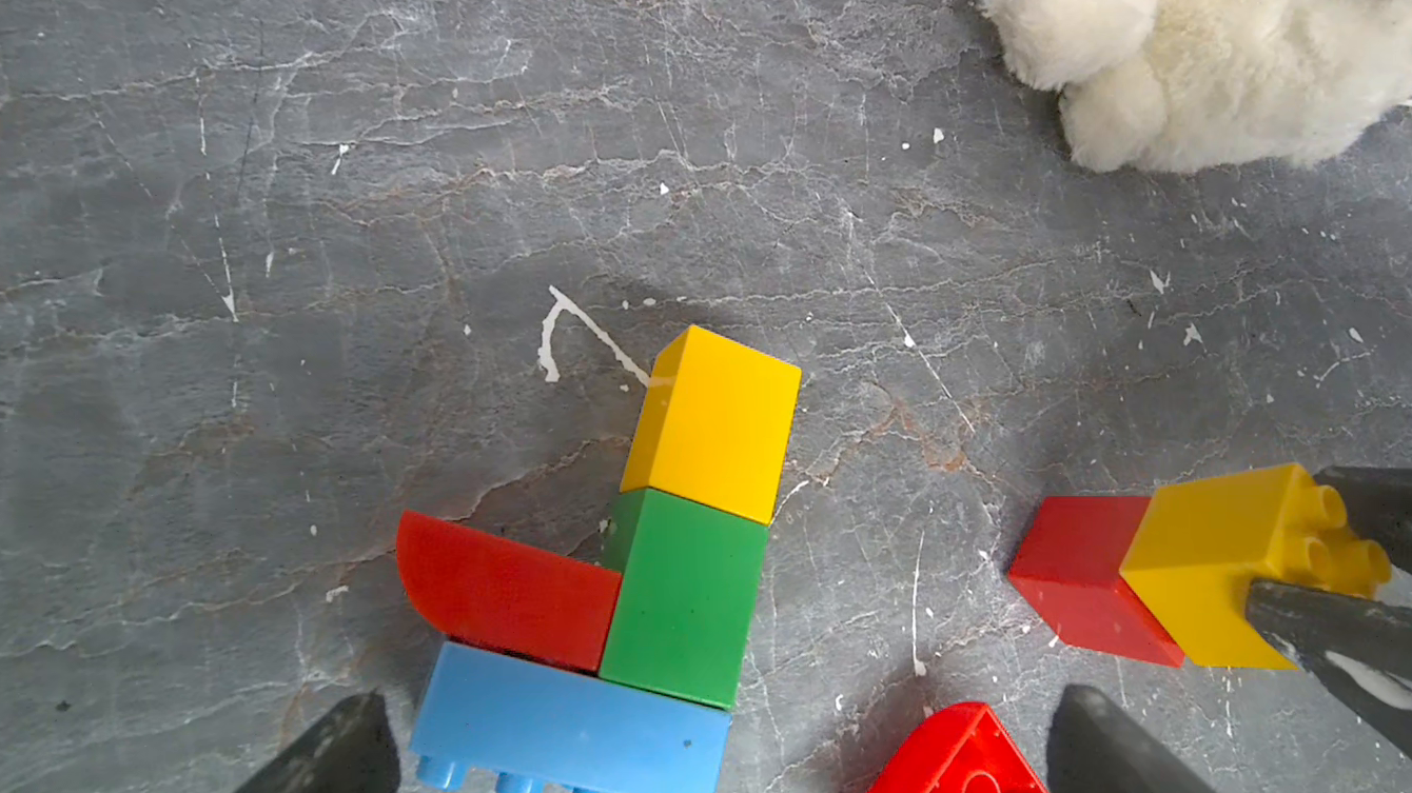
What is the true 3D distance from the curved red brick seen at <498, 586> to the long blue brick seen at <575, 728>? 3.2 cm
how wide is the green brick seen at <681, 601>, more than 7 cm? nope
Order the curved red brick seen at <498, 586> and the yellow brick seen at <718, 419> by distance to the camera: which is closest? the curved red brick
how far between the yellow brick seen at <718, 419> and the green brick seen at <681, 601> 4.0 cm
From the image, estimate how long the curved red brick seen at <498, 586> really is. 4.4 cm
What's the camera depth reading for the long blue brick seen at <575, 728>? 14.5 cm
